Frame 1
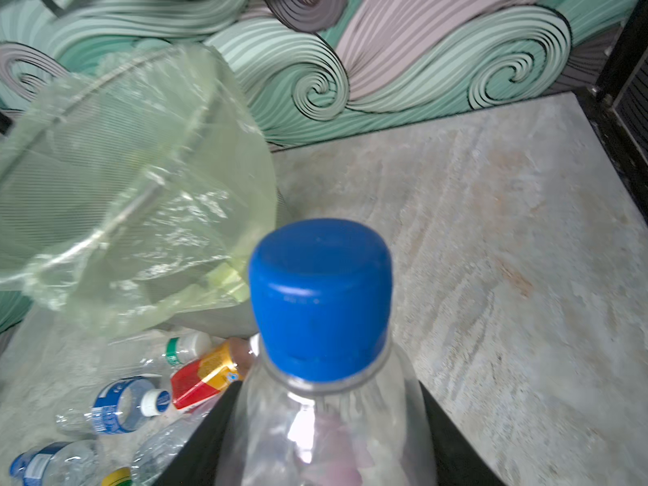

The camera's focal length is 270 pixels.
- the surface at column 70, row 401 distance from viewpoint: 17.5 inches
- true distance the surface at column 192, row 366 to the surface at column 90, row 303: 8.2 inches
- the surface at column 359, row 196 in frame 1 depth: 19.1 inches
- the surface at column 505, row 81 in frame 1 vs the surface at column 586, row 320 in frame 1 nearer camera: The surface at column 586, row 320 in frame 1
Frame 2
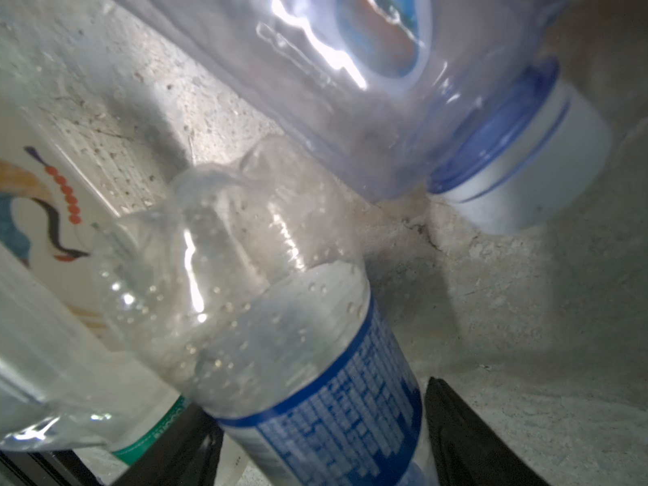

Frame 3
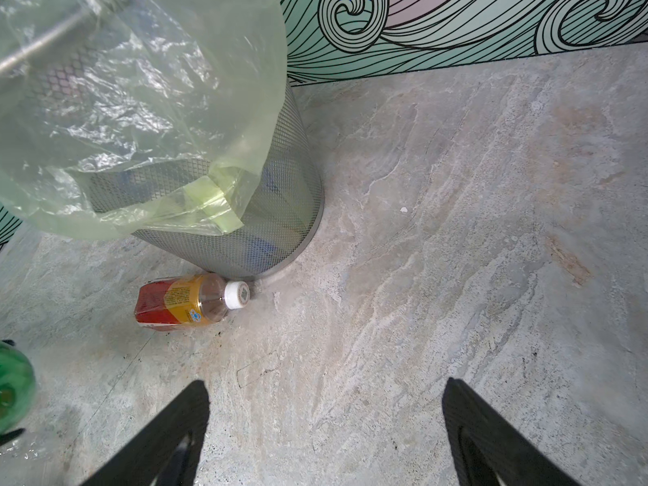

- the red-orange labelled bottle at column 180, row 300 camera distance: 12.4 inches
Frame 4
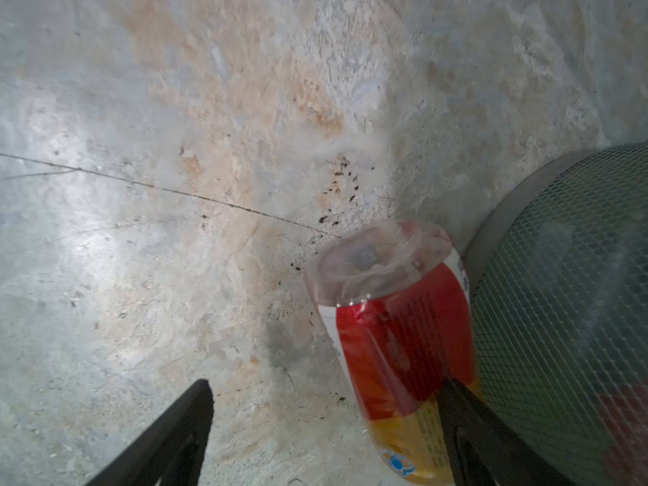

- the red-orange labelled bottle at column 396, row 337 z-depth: 3.4 inches
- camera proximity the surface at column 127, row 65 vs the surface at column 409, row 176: The surface at column 127, row 65
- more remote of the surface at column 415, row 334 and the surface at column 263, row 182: The surface at column 263, row 182
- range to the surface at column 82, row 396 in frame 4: 4.8 inches
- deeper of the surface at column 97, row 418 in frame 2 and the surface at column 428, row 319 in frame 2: The surface at column 428, row 319 in frame 2
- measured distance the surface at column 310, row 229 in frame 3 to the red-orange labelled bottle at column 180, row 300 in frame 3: 6.9 inches
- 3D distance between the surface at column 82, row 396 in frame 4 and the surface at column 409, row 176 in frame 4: 7.1 inches
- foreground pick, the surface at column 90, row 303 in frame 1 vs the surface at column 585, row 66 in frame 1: The surface at column 90, row 303 in frame 1
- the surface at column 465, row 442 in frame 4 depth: 3.3 inches
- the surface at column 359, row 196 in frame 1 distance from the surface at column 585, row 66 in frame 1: 16.7 inches
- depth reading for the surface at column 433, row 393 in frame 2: 3.6 inches
